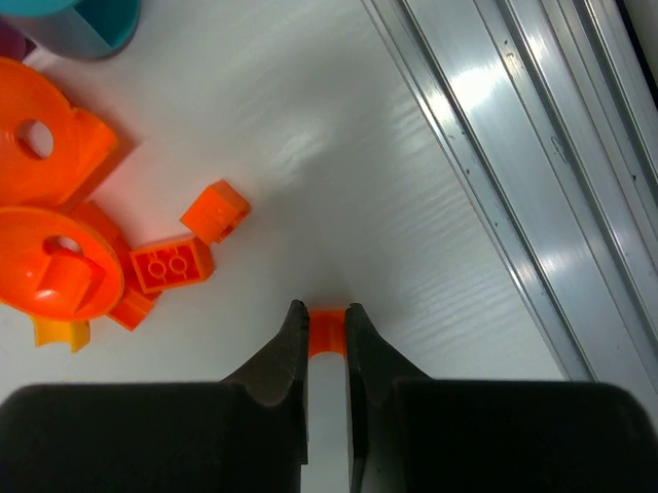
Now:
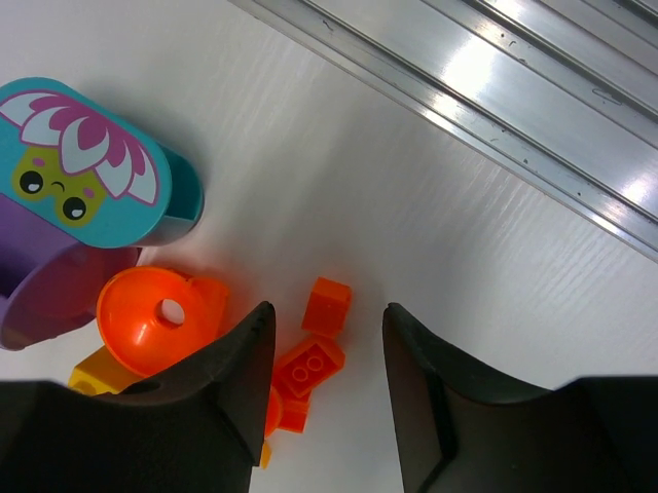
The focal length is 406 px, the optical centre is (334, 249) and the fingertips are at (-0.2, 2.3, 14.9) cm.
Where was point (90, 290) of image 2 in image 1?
out of view
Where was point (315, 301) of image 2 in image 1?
[206, 199]
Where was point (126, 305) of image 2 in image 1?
out of view
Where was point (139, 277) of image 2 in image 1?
[16, 76]
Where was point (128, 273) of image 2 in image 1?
[5, 63]
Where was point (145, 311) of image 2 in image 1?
[5, 121]
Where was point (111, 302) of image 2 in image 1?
out of view
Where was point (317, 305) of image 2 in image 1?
[207, 204]
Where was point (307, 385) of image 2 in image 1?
[160, 284]
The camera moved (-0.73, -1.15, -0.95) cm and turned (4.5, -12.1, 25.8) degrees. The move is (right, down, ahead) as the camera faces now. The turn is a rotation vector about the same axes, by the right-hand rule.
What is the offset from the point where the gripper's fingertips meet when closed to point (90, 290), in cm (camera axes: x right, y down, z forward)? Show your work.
Match in image 1: out of view, so can't triangulate
Estimated depth ≈ 14.2 cm
Right of the camera = (x - centre x) * depth / focal length = (90 - 334) * 14.2 / 406 = -8.5 cm
Down from the camera = (y - centre y) * depth / focal length = (290 - 249) * 14.2 / 406 = 1.4 cm
From the fingertips = (right, down, depth) - fingertips = (-8.5, 1.4, 14.2) - (-0.2, 2.3, 14.9) = (-8.3, -0.9, -0.7) cm
Would closing now pinch that exact spot? no
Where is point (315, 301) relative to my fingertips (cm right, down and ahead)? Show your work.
Match in image 1: (206, 199)
Lens distortion: small
Without the rotation = (206, 199) rotated by (-4.5, 12.1, -25.8) degrees = (292, 271)
Parallax in y = 271 - 301 = -30 px
Pixels from centre = 271 - 249 = 22 px
Depth = (focal length * move down - pixels from centre * move ahead) / parallax = (406 * (-1.15) - 22 * (-0.95)) / (-30) = (-466.9 - (-20.9)) / (-30) = -446 / (-30) = 14.9 cm
Right of the camera = (x - centre x) * depth / focal length = (315 - 334) * 14.9 / 406 = -0.7 cm
Down from the camera = (y - centre y) * depth / focal length = (301 - 249) * 14.9 / 406 = 1.9 cm
From the fingertips = (right, down, depth) - fingertips = (-0.7, 1.9, 14.9) - (-0.2, 2.3, 14.9) = (-0.5, -0.4, 0.0) cm
Would closing now pinch that exact spot? yes
